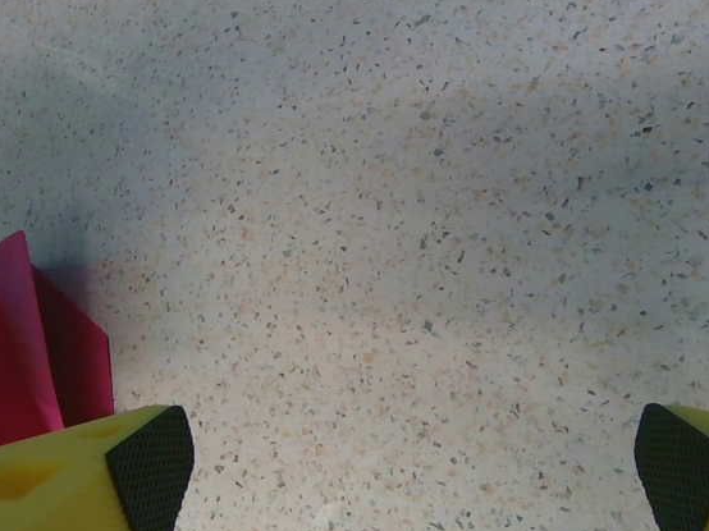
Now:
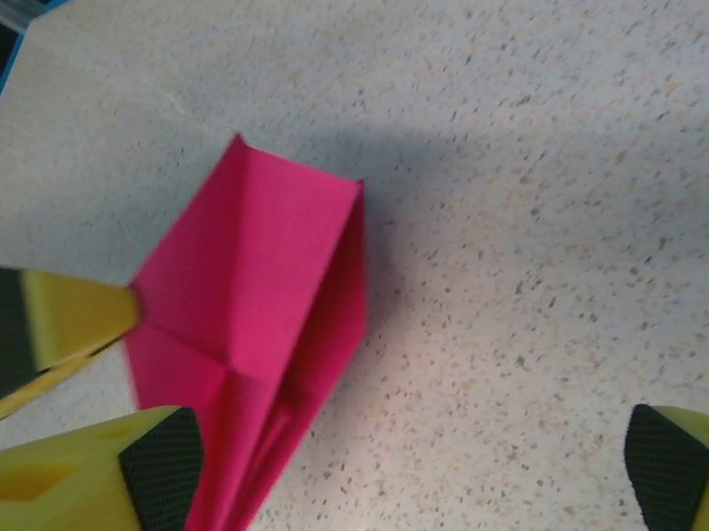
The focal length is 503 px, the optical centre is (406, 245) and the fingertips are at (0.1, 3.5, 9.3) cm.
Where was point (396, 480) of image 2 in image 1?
[295, 469]
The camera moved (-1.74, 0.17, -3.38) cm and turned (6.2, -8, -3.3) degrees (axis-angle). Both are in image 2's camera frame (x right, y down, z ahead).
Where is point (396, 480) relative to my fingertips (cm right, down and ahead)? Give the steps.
Match in image 1: (295, 469)
Lens distortion: small
Without the rotation = (295, 469) rotated by (-6.2, 8, 3.3) degrees = (348, 526)
Disparity in x = 348 − 396 = -48 px
Pixels from centre = 348 − 406 = -58 px
Depth = (focal length × move right − pixels from centre × move ahead) / disparity = (503 × (-1.74) − (-58) × (-3.38)) / (-48) = (-875.22 − 196.04) / (-48) = -1071.26 / (-48) = 22.3 cm
Right of the camera = (x − centre x) × depth / focal length = (396 − 406) × 22.3 / 503 = -0.4 cm
Down from the camera = (y − centre y) × depth / focal length = (480 − 245) × 22.3 / 503 = 10.4 cm
Offset = (right, down, depth) − fingertips = (-0.4, 10.4, 22.3) − (0.1, 3.5, 9.3) = (-0.5, 6.9, 13.0) cm
Between the fingers? no
